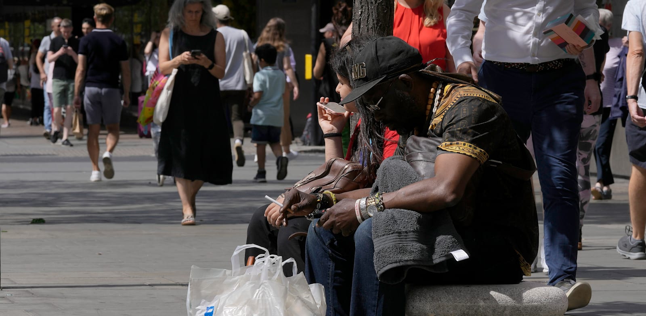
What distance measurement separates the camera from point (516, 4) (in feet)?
33.3

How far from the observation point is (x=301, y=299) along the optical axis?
7.04 metres

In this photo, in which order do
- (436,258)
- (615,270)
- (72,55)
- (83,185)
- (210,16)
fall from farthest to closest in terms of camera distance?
(72,55)
(83,185)
(210,16)
(615,270)
(436,258)

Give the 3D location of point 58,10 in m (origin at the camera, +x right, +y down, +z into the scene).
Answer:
(-6.91, -3.85, 53.94)

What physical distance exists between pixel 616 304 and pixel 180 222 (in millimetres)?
7468

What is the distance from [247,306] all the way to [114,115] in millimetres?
17002

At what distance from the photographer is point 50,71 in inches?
1407

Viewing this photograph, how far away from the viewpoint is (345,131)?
33.3ft

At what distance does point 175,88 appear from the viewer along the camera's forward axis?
16766 millimetres

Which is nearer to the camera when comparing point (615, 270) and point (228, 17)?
point (615, 270)

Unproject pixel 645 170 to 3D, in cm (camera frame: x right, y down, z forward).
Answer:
(204, 8, 1308)

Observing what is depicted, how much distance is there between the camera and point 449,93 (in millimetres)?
7133

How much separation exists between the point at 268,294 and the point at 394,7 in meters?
4.77

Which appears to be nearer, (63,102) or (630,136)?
(630,136)

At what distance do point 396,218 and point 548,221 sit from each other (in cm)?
345

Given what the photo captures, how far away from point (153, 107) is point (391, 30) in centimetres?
649

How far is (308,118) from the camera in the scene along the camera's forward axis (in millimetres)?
34562

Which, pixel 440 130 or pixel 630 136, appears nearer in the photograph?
pixel 440 130

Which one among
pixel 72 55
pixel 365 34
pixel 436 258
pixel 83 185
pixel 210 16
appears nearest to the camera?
pixel 436 258

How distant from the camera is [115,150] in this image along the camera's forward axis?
33.4 meters

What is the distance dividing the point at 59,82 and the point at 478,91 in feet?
92.4

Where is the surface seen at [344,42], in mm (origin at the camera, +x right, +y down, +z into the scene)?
(111, -593, 10586)

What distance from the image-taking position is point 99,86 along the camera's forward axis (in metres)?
23.6
